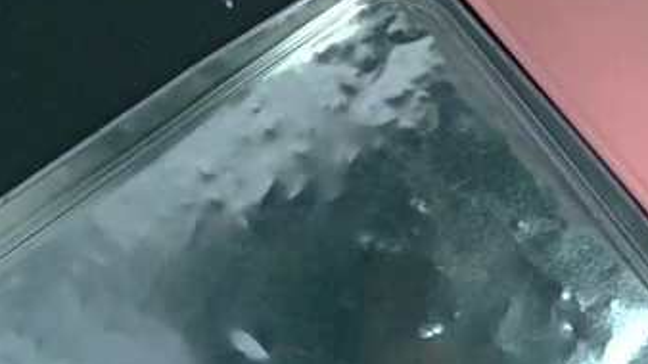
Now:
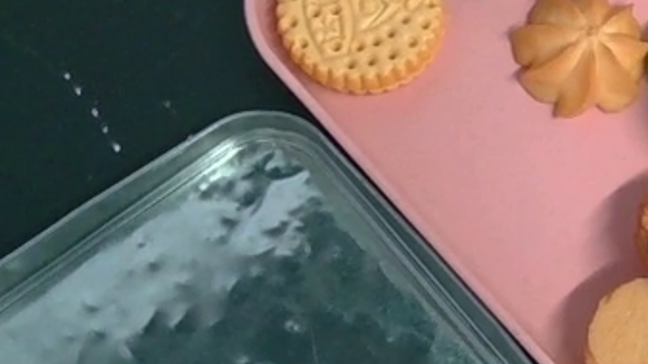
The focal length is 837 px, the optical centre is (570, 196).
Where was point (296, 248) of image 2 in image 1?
[420, 119]
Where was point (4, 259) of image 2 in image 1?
[118, 119]
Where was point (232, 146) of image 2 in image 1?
[352, 5]
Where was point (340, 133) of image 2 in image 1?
out of view
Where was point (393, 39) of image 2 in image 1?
out of view
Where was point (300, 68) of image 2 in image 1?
out of view
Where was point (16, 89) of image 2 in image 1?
out of view
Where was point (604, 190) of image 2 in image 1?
out of view
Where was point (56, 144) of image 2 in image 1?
out of view
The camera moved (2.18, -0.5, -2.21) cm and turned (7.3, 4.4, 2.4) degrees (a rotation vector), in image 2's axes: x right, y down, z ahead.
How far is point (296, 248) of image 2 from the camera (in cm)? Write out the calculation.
Match in image 1: (420, 119)
Lens distortion: small
Corrected for the turn = (420, 119) rotated by (-7.3, -4.4, -2.4) degrees = (352, 233)
Parallax in x = 352 - 296 = 56 px
Pixels from centre = 352 - 570 = -218 px
Depth = (focal length * move right - pixels from centre * move ahead) / parallax = (837 * 2.18 - (-218) * (-2.21)) / 56 = (1824.66 - 481.78) / 56 = 1342.88 / 56 = 24.0 cm
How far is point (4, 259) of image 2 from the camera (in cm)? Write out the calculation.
Match in image 1: (118, 119)
Lens distortion: too large to triangulate
Depth by eye ~ 21.5 cm
